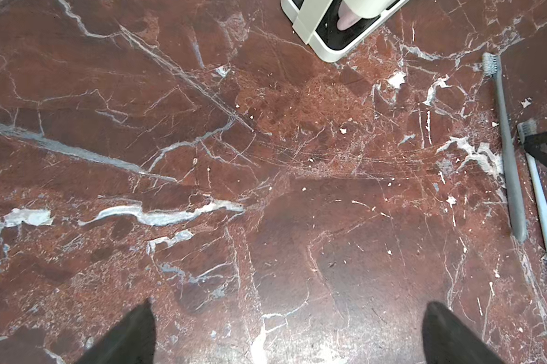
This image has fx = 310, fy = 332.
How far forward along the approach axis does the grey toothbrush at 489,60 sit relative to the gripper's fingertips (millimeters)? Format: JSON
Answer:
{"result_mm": 276}
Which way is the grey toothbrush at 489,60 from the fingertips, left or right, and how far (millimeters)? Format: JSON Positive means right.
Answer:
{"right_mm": 218}
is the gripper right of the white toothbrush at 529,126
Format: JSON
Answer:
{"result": false}
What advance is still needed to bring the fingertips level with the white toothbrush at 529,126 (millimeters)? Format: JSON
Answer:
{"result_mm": 252}
